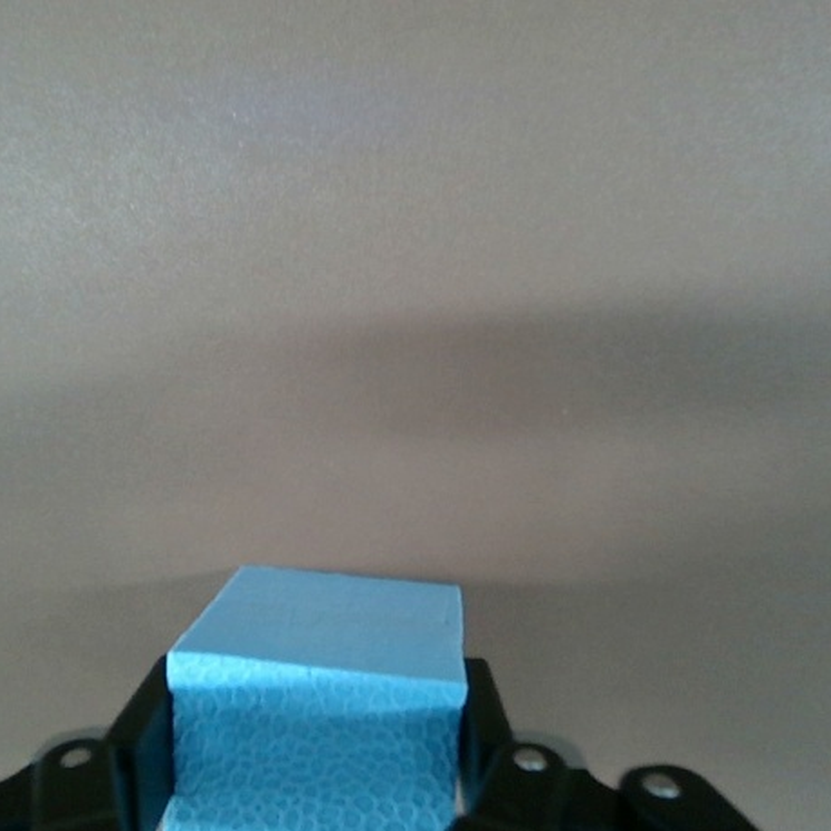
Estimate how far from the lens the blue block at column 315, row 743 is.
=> ~5.4 inches
